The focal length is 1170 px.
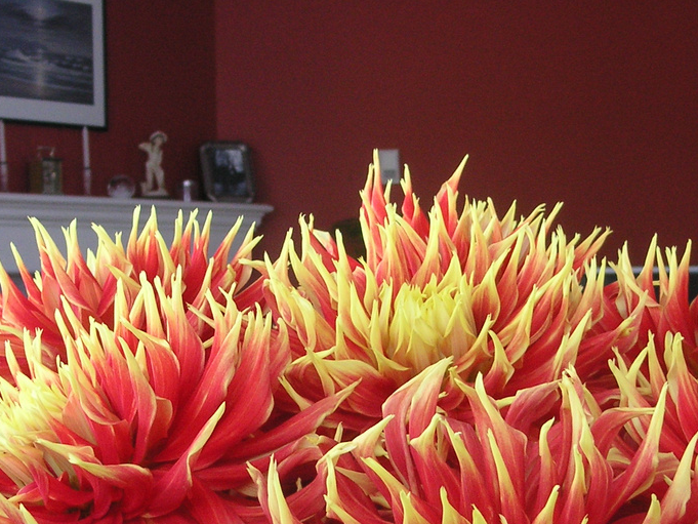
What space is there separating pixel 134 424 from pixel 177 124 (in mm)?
5409

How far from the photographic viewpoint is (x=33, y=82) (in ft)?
17.0

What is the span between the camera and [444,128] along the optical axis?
5.73 metres

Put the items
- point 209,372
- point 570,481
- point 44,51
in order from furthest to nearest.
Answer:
point 44,51 > point 209,372 > point 570,481

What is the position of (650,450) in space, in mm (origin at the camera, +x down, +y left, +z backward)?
(37, -60, -228)

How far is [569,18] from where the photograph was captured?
5841mm

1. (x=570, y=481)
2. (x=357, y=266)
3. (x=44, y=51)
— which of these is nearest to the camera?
(x=570, y=481)

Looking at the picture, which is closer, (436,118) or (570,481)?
(570,481)

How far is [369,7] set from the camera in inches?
225

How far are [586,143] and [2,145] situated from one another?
2743mm

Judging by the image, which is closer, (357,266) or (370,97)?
(357,266)

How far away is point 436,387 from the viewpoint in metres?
0.25

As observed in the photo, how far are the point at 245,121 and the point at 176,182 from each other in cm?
45

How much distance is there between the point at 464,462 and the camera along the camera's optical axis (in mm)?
219

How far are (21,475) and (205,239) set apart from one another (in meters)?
0.13

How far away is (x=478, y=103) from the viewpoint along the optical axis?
5763 mm

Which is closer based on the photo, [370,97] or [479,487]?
[479,487]

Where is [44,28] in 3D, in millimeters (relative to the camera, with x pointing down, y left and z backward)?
(-991, 1298, -5188)

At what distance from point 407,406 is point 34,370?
0.09 meters

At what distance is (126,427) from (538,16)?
5.79 m

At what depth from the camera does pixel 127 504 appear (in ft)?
0.82

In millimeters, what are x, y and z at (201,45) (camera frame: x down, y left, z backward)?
(-1011, 691, -5667)

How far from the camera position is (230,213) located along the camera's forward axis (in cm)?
533
